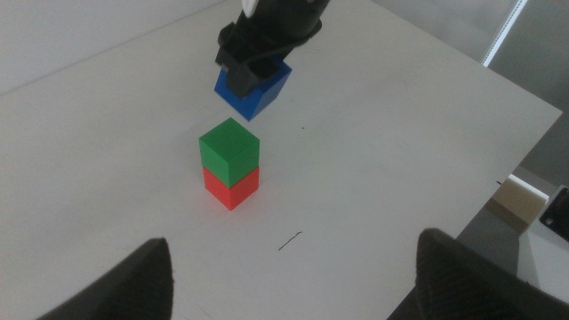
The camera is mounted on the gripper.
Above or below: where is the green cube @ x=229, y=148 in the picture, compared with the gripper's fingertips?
above
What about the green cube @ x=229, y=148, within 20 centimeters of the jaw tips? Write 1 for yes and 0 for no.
0
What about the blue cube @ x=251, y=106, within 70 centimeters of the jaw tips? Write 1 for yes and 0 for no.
1
